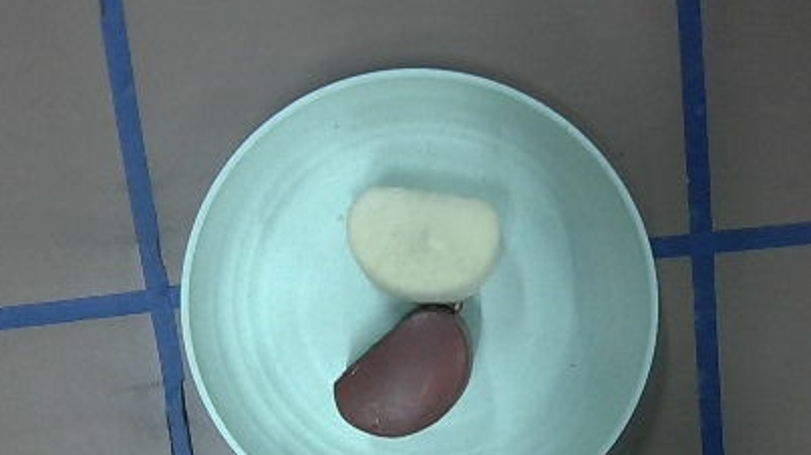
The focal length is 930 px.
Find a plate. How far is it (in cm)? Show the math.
Position in the image: (280, 309)
Opposite edges: (182, 302), (657, 302)
Apparent span = 657 - 182 = 475 px
Real span: about 20.0 cm
Distance = focal length * real span / apparent span = 930 * 20.0 / 475 = 39.2 cm
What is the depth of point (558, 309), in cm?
41.5
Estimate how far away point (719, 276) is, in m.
0.42
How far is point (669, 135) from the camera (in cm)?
40.6
